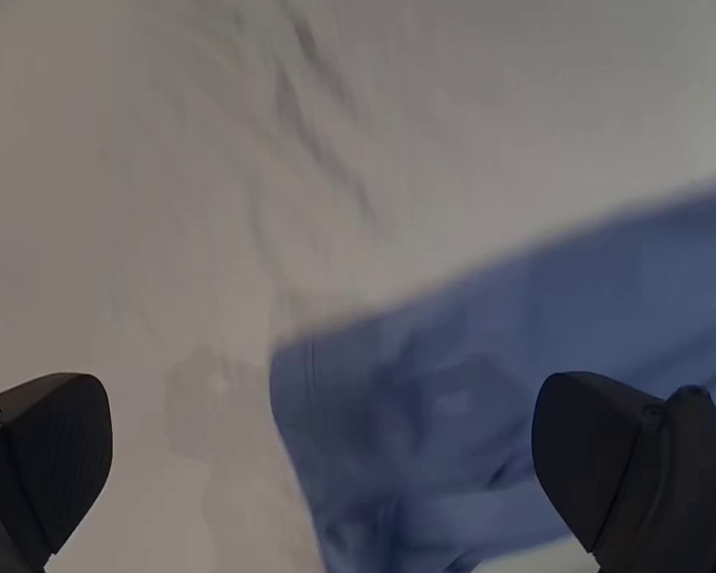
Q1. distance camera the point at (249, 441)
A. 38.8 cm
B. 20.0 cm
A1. B. 20.0 cm

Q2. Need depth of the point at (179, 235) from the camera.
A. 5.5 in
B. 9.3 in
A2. B. 9.3 in

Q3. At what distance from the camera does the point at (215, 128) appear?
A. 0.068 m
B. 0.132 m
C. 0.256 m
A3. C. 0.256 m

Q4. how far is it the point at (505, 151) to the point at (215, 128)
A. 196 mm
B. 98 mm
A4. A. 196 mm

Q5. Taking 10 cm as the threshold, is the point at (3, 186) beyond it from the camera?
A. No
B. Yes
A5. B. Yes

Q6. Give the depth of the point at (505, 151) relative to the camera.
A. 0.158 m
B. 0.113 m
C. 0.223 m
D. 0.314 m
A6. C. 0.223 m

